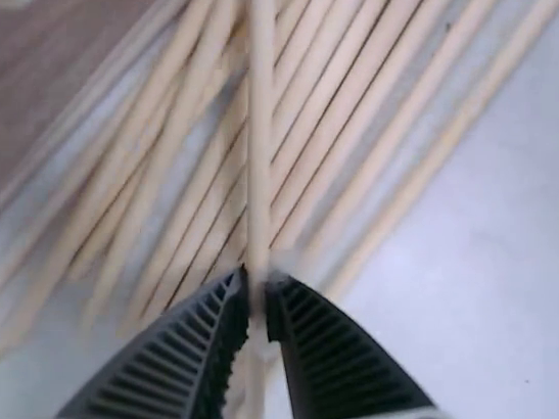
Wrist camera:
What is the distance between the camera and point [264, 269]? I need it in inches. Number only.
5.2
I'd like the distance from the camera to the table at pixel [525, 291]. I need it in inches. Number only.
5.4
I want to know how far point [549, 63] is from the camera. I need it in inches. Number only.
4.3
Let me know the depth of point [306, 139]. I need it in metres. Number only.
0.124
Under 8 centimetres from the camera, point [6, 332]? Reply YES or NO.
NO.
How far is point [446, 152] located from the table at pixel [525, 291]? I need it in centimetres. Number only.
5.1
